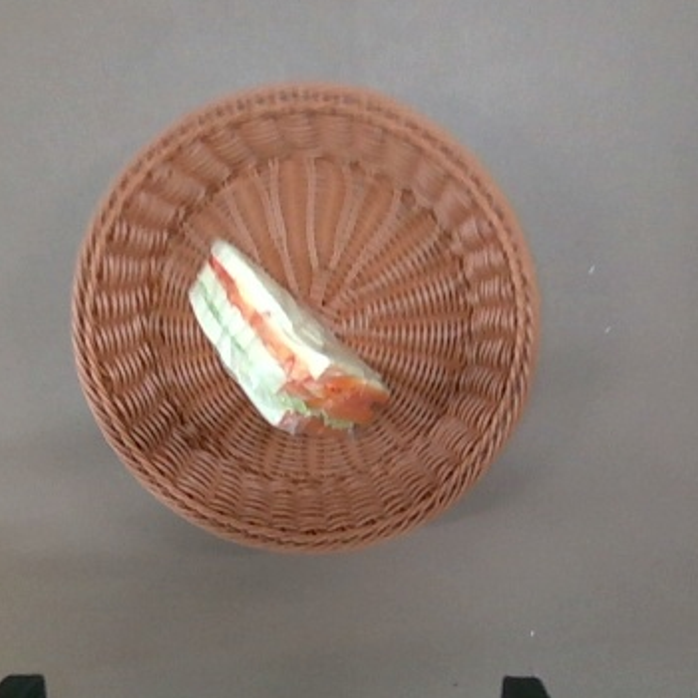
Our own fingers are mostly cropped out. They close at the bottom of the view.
### Moving forward 30 inches along where it's aimed, does the hand stay short of the basket @ (x=347, y=193)? Answer yes or no.
no

### Right or left: which way to slide the gripper toward the basket @ (x=347, y=193)? Tell me briefly.
That's right.

